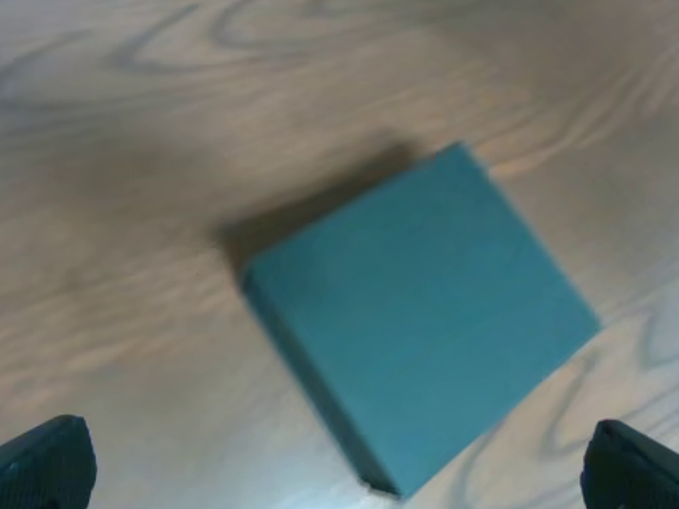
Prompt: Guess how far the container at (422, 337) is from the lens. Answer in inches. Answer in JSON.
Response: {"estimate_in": 14}

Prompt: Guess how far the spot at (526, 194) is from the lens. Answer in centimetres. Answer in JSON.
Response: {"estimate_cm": 54}

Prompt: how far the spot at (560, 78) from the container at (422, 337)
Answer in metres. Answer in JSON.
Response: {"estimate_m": 0.39}

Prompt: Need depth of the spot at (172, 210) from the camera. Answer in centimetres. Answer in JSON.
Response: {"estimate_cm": 45}

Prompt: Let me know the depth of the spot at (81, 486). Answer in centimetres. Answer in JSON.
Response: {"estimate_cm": 9}

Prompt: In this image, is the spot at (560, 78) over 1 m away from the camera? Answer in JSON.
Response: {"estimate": false}

